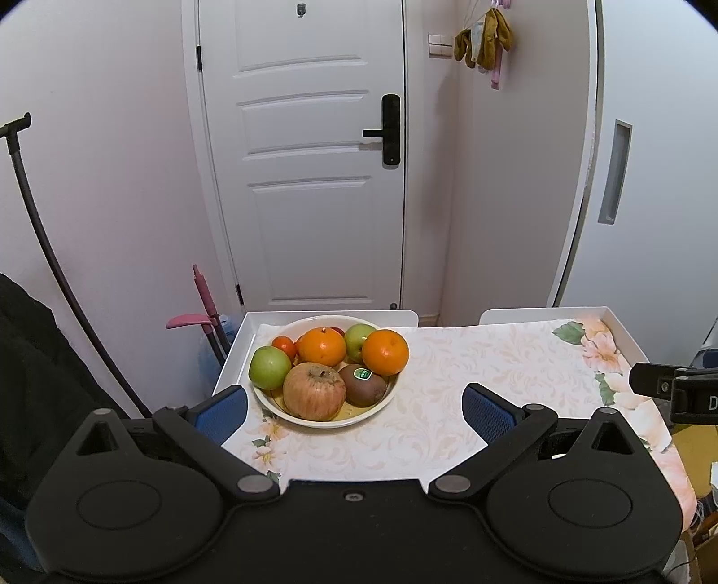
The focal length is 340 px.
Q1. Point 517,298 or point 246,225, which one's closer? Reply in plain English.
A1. In this photo, of point 246,225 and point 517,298, the one closer to the camera is point 517,298.

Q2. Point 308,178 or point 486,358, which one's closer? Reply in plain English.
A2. In this photo, of point 486,358 and point 308,178, the one closer to the camera is point 486,358.

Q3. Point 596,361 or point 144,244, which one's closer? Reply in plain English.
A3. In this photo, of point 144,244 and point 596,361, the one closer to the camera is point 596,361.

